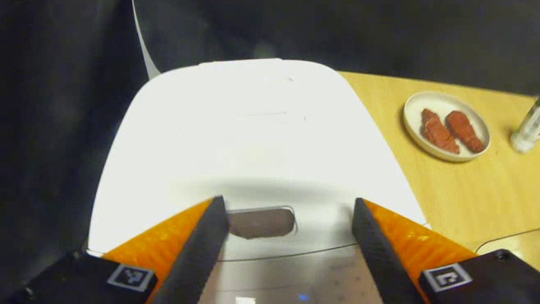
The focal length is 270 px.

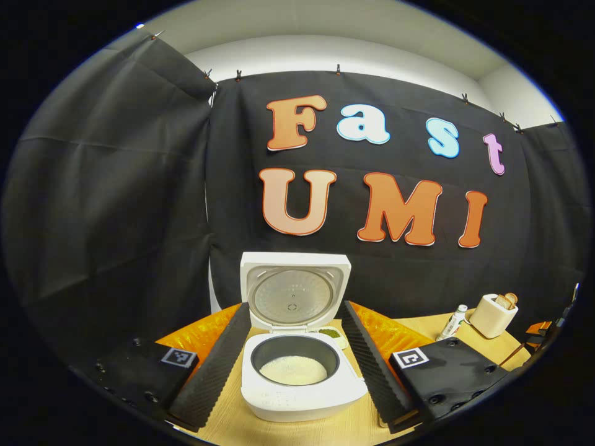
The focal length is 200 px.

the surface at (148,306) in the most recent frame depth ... 20.2 inches
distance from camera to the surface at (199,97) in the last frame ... 27.7 inches
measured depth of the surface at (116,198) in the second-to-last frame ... 7.4 inches
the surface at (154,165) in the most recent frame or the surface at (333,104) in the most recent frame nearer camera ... The surface at (154,165) in the most recent frame
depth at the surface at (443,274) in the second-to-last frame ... 2.9 inches
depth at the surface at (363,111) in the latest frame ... 28.6 inches
